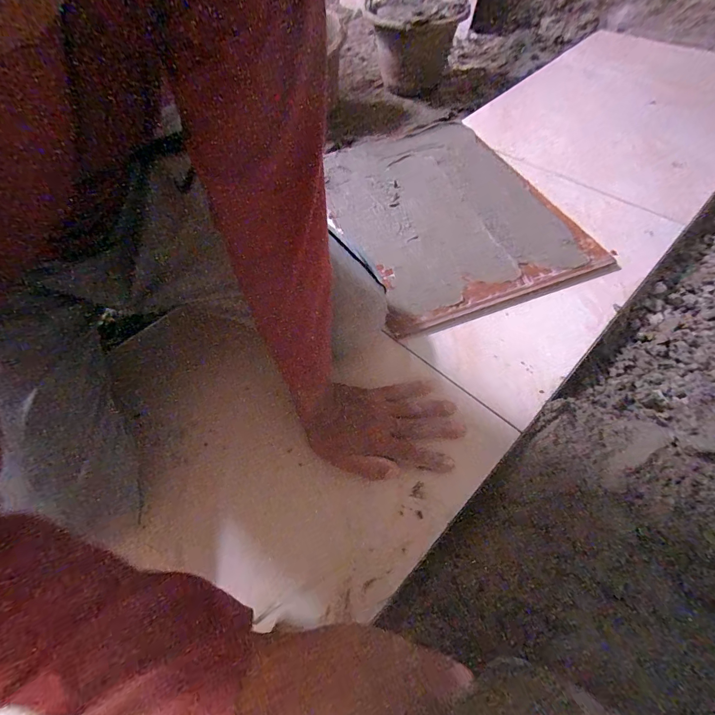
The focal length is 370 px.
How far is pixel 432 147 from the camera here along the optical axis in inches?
31.15

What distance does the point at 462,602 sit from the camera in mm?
358

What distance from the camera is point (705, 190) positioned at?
0.664m

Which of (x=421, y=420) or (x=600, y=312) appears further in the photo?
(x=600, y=312)

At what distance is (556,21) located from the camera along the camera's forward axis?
1.234 meters

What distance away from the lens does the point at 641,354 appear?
534 mm

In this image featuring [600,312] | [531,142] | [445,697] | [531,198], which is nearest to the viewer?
[445,697]

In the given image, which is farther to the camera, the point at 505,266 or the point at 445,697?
the point at 505,266

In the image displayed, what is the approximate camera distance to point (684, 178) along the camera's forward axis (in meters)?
0.675

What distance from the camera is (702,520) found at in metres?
0.383

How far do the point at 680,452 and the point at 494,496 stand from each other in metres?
0.219

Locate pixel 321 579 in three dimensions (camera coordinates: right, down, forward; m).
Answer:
(-0.037, 0.226, 0.378)

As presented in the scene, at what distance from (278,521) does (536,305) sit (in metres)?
0.458

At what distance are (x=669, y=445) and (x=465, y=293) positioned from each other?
0.993 feet

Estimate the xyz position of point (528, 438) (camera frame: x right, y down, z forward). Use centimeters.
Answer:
(20.5, 9.7, 44.4)

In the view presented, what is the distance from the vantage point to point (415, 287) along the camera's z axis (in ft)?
1.840

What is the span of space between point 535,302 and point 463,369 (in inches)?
6.53

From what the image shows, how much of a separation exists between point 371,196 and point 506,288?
0.315 m

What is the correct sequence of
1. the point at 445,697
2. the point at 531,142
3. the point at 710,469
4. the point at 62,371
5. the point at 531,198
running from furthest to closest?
the point at 531,142 → the point at 531,198 → the point at 710,469 → the point at 62,371 → the point at 445,697

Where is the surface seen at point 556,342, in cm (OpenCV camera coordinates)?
(27.6, -2.1, 51.3)

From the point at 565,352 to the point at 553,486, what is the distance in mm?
185

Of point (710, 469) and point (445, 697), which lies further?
point (710, 469)

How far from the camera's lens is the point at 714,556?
14.36 inches
